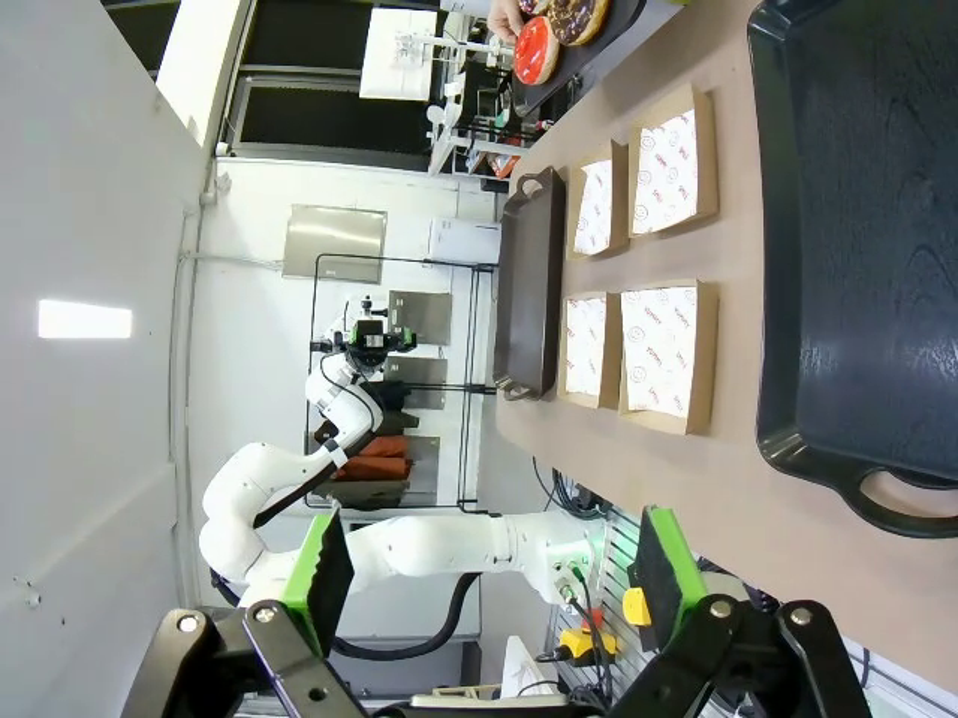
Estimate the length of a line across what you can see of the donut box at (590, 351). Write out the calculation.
Real size ≈ 14.8 cm
Edges: (587, 407), (594, 292)
Size in the image = √((594 − 587)² + (407 − 292)²) = 115 px
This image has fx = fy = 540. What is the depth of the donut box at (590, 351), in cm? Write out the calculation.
Depth = focal length × real size ÷ size in the image = 540 × 14.8 ÷ 115 = 69.5 cm
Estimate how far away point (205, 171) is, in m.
3.814
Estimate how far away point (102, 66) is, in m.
1.831
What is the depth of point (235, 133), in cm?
402.6
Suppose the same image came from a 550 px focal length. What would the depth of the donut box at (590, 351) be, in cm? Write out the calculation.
Depth = focal length × real size ÷ size in the image = 550 × 14.8 ÷ 115 = 70.8 cm
